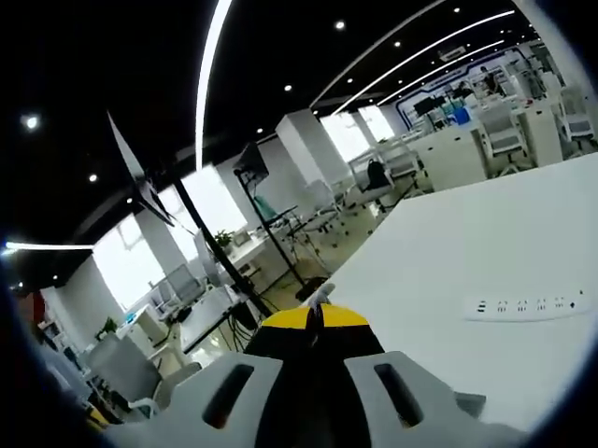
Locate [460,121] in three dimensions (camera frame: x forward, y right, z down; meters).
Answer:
(2.082, 2.280, -1.447)

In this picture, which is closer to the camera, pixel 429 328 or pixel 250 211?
pixel 429 328

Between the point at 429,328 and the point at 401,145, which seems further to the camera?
the point at 401,145

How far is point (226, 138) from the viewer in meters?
3.92

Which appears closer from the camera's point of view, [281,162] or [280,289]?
[280,289]

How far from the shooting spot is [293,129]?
13.435ft

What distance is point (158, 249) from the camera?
3.43 m

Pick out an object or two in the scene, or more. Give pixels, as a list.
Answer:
- power strip [528, 304]

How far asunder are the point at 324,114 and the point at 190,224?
14.679ft

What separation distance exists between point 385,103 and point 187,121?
5296 mm

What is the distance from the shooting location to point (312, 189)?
3530 mm

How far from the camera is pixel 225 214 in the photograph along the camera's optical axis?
4345 millimetres

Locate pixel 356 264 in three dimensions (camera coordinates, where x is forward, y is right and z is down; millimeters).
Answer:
(641, 157, 161)

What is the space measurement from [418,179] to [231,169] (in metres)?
4.14

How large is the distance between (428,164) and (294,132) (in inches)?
116.88

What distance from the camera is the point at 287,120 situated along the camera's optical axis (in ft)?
13.50

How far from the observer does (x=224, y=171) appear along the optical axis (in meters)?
4.49

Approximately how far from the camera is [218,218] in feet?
13.90
